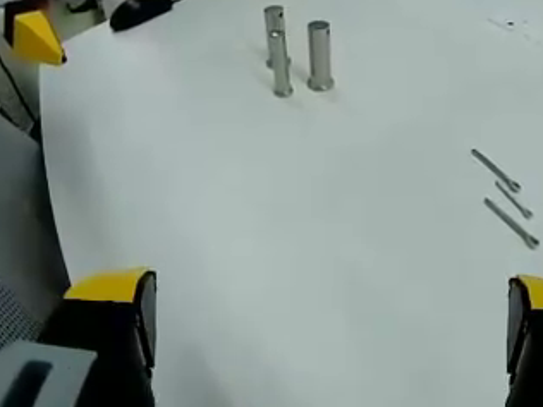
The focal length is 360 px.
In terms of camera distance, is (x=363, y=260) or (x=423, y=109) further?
(x=423, y=109)

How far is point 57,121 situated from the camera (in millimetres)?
359

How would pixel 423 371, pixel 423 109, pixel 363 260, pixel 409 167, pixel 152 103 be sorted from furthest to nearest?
pixel 152 103, pixel 423 109, pixel 409 167, pixel 363 260, pixel 423 371

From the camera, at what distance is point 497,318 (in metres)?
0.18

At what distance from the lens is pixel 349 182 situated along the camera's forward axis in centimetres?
26.0

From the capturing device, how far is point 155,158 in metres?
0.30

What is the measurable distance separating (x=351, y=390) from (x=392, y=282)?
0.07 m

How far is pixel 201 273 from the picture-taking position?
0.752ft

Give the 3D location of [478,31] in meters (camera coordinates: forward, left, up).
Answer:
(0.380, -0.270, 0.215)

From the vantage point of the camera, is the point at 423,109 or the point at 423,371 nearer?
the point at 423,371

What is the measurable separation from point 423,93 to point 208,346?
284 mm

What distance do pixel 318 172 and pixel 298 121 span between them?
0.06 meters

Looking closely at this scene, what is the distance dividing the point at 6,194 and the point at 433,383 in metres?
0.34

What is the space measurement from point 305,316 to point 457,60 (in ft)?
1.05

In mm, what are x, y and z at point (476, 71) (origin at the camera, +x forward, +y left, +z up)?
(326, -220, 134)

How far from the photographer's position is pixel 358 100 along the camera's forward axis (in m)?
0.32

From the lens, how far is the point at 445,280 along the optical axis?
0.20m

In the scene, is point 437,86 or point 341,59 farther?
point 341,59

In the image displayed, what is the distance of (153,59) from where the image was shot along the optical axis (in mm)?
416

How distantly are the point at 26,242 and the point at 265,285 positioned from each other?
19.6 centimetres

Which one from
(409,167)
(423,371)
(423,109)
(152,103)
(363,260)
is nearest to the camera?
(423,371)

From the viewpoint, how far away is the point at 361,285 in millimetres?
211

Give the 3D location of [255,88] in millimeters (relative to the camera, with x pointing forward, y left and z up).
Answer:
(348, 17, 113)
